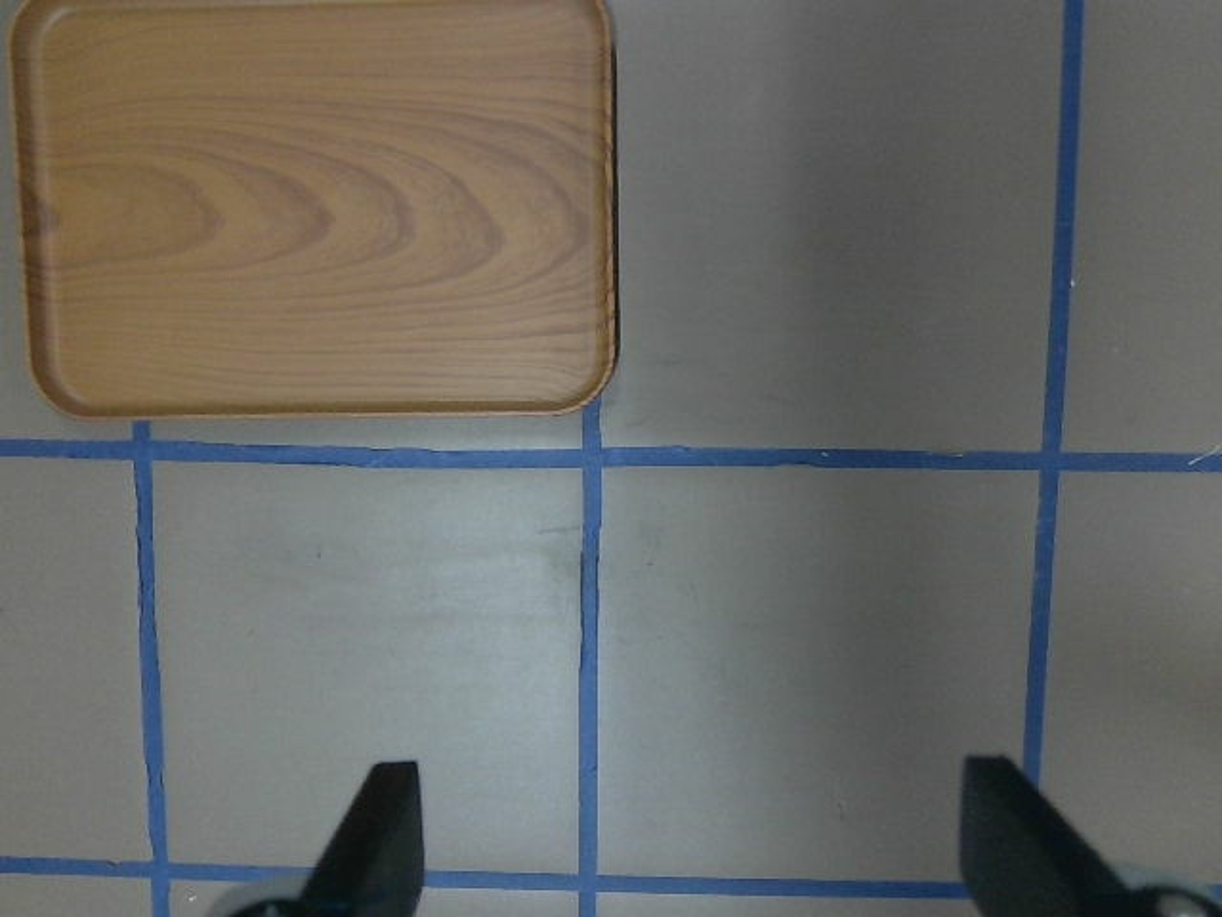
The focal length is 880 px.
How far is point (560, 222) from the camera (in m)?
0.457
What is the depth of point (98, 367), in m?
0.471
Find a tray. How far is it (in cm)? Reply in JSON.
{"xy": [298, 205], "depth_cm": 46.0}
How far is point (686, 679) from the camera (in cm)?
48.2
